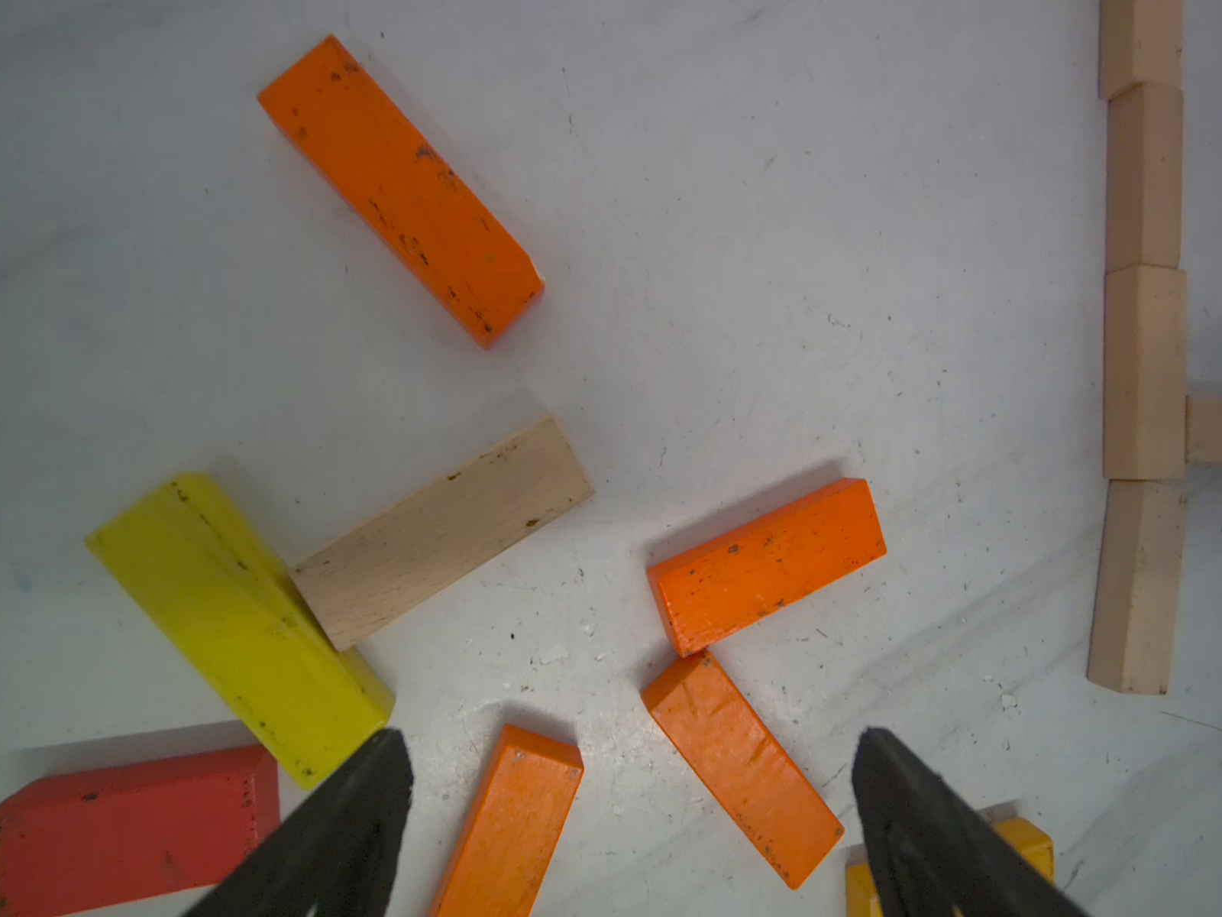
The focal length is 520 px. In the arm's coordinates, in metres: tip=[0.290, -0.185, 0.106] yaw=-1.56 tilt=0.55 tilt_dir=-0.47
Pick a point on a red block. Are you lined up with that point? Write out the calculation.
Red block: pixel (130, 825)
Where the gripper would land: (550, 618)
Offset right in the picture ≈ -0.116 m
Offset up in the picture ≈ -0.042 m
Picture right, in the arm's axes = (cos(yaw), sin(yaw)) = (cos(-1.56), sin(-1.56)) = (0.011, -1.000)
Picture up, in the arm's axes = (-sin(yaw), cos(yaw)) = (1.000, 0.011)
Move = offset right * picture right + offset up * picture up = -0.116 * (0.011, -1.000) + (-0.042) * (1.000, 0.011) = (-0.043, 0.116) m
New position = tip + move = (0.290, -0.185) + (-0.043, 0.116) = (0.247, -0.069) m
Distance to move = sqrt((-0.043)^2 + 0.116^2) = 0.124 m
Lined up (within 0.02 m)? 0.124 >= 0.02, so no
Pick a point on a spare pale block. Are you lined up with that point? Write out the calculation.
Spare pale block: pixel (444, 532)
Where the gripper would land: (550, 618)
Offset right in the picture ≈ -0.035 m
Offset up in the picture ≈ 0.030 m
Picture right, in the arm's axes = (cos(yaw), sin(yaw)) = (cos(-1.56), sin(-1.56)) = (0.011, -1.000)
Picture up, in the arm's axes = (-sin(yaw), cos(yaw)) = (1.000, 0.011)
Move = offset right * picture right + offset up * picture up = -0.035 * (0.011, -1.000) + 0.030 * (1.000, 0.011) = (0.030, 0.035) m
New position = tip + move = (0.290, -0.185) + (0.030, 0.035) = (0.320, -0.150) m
Distance to move = sqrt(0.030^2 + 0.035^2) = 0.046 m
Lined up (within 0.02 m)? 0.046 >= 0.02, so no
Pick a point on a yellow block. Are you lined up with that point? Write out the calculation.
Yellow block: pixel (233, 620)
Where the gripper would land: (550, 618)
Offset right in the picture ≈ -0.091 m
Offset up in the picture ≈ 0.009 m
Picture right, in the arm's axes = (cos(yaw), sin(yaw)) = (cos(-1.56), sin(-1.56)) = (0.011, -1.000)
Picture up, in the arm's axes = (-sin(yaw), cos(yaw)) = (1.000, 0.011)
Move = offset right * picture right + offset up * picture up = -0.091 * (0.011, -1.000) + 0.009 * (1.000, 0.011) = (0.008, 0.091) m
New position = tip + move = (0.290, -0.185) + (0.008, 0.091) = (0.298, -0.094) m
Distance to move = sqrt(0.008^2 + 0.091^2) = 0.091 m
Lined up (within 0.02 m)? 0.091 >= 0.02, so no
